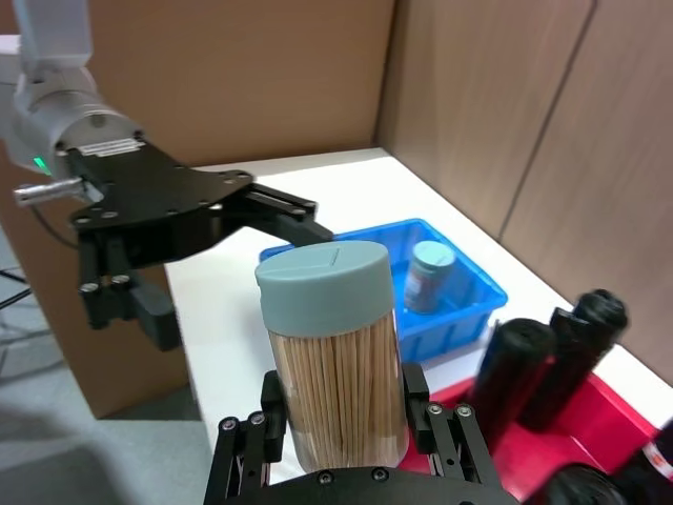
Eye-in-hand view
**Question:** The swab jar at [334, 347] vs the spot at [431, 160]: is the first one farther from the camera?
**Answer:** No.

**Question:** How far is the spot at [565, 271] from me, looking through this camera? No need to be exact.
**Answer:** Roughly 57 cm.

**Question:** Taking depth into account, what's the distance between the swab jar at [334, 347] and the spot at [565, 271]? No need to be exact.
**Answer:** That's roughly 55 cm.

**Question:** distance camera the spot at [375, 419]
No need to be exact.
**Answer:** 14 cm from the camera.

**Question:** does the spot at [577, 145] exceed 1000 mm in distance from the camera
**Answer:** No.

